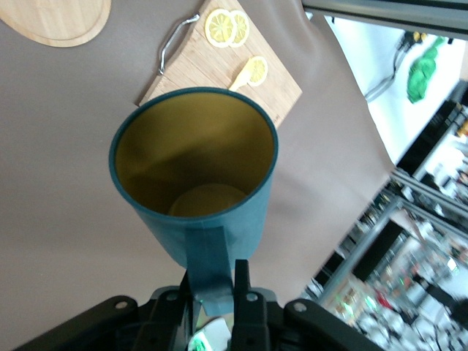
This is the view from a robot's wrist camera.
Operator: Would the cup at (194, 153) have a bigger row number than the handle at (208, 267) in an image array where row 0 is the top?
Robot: no
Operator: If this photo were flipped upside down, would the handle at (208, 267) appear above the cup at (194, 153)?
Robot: yes
